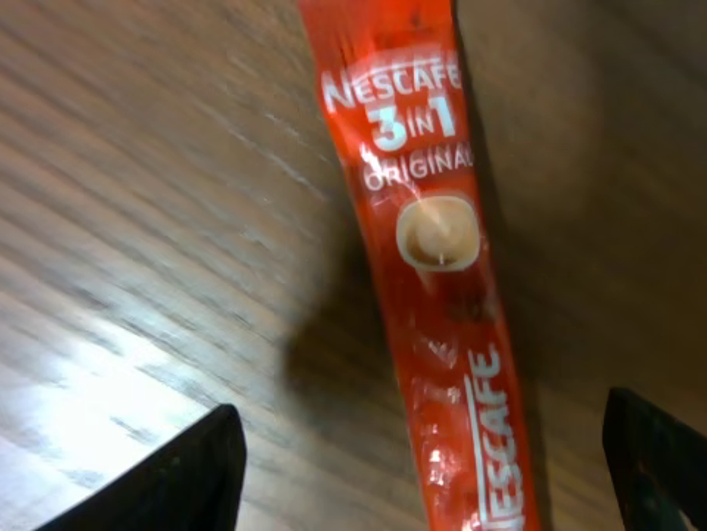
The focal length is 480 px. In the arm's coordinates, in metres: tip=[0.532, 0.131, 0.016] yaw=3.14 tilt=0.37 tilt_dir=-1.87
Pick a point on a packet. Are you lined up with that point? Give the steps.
Packet: at (391, 95)
Where the gripper would land: (404, 414)
Error right in the picture ≈ -0.003 m
Error up in the picture ≈ 0.068 m
Picture right, in the arm's axes = (cos(yaw), sin(yaw)) = (cos(3.14), sin(3.14)) = (-1.000, 0.002)
Picture up, in the arm's axes = (-sin(yaw), cos(yaw)) = (-0.002, -1.000)
Move = error right * picture right + error up * picture up = -0.003 * (-1.000, 0.002) + 0.068 * (-0.002, -1.000) = (0.003, -0.068) m
Goal = tip + move = (0.532, 0.131) + (0.003, -0.068) = (0.535, 0.063) m
Length of the move = sqrt(0.003^2 + (-0.068)^2) = 0.068 m
Lined up (within 0.02 m)? 0.068 >= 0.02, so no
